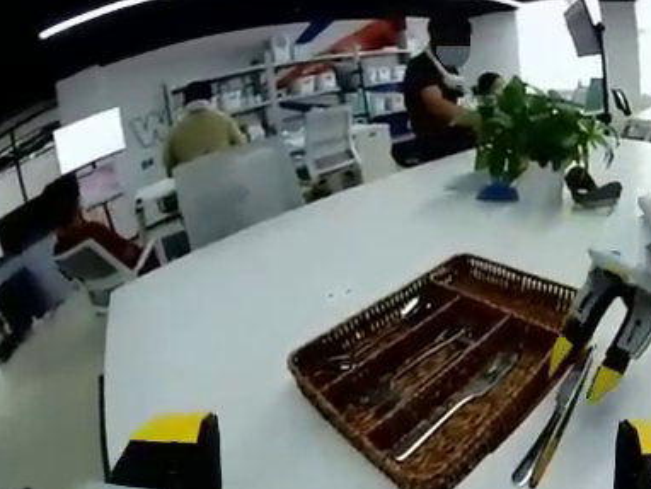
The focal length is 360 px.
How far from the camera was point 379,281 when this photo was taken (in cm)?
66.8

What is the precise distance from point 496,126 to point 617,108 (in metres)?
2.831

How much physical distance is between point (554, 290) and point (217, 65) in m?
5.520

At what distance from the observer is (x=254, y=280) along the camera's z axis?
2.619 feet

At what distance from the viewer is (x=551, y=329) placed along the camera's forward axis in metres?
0.368

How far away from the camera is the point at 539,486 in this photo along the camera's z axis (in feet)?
0.776

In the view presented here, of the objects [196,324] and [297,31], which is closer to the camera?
[196,324]

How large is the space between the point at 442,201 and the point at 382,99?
197.84 inches

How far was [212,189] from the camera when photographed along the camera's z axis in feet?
4.164

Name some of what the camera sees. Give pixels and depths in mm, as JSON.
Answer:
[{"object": "wicker basket", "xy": [437, 385], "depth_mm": 367}, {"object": "potted plant", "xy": [535, 133], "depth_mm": 687}, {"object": "knife", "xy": [547, 438], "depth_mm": 279}, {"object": "white tabletop", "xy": [266, 302], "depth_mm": 698}]

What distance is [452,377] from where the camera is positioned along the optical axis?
1.233 ft

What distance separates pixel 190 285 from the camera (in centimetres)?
85.8

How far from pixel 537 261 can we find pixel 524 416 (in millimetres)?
366

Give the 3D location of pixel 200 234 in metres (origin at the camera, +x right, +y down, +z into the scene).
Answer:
(-0.456, -0.037, 1.247)

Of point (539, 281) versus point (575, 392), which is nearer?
point (575, 392)

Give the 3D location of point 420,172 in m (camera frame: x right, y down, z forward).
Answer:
(0.354, -0.275, 1.323)

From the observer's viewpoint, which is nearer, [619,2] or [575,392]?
[575,392]

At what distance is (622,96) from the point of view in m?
2.340
